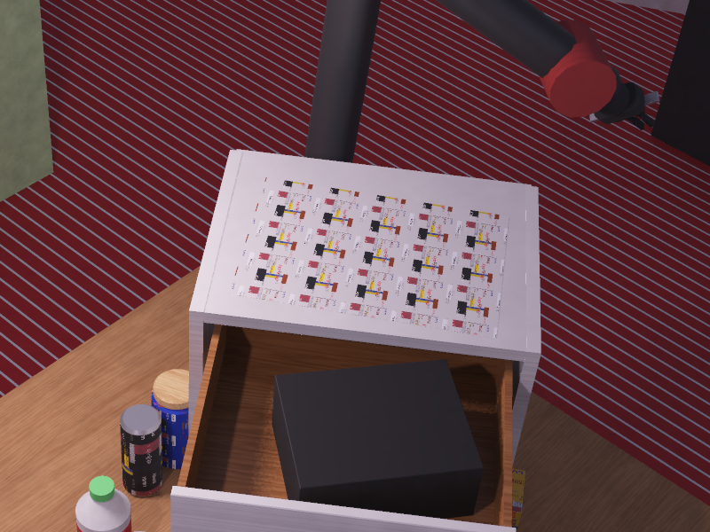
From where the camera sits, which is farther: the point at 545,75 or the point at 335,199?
the point at 545,75

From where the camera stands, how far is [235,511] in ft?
4.380

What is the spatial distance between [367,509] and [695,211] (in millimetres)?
2676

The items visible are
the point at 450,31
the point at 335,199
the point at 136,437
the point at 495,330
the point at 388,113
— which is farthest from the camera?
the point at 450,31

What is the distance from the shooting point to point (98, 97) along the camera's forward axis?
158.52 inches

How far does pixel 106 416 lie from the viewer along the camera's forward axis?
1.938 metres

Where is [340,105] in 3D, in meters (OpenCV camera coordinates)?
(-0.019, -0.212, 1.818)

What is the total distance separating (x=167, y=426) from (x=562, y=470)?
0.558m

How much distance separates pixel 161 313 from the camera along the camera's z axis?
6.881ft

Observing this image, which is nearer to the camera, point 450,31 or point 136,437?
point 136,437

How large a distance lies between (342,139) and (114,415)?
0.506 m

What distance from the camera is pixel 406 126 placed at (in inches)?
159.49

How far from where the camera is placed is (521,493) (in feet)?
5.855

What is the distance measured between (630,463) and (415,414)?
24.70 inches

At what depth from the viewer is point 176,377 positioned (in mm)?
1818

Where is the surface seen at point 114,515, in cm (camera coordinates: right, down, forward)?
(-29.2, 30.4, 167.2)

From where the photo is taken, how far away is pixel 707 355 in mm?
3450
